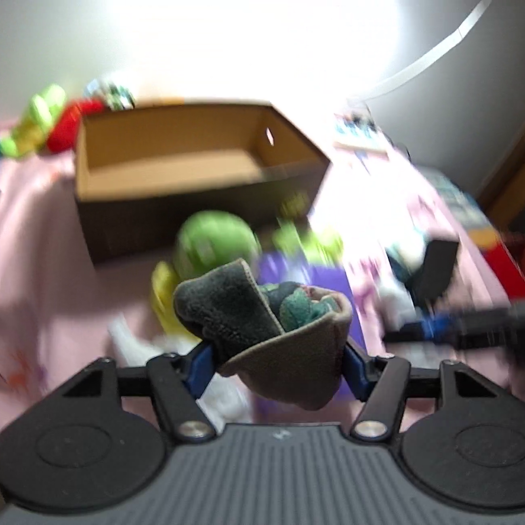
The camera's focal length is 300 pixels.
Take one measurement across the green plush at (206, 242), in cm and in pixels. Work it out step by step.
Real span ≈ 8.0 cm
Edge pixels: (175, 249), (254, 234)
Apparent span = √((254 - 175)² + (249 - 234)²) = 80 px
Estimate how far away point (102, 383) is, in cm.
7.2
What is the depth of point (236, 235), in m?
0.28
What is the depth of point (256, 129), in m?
0.53
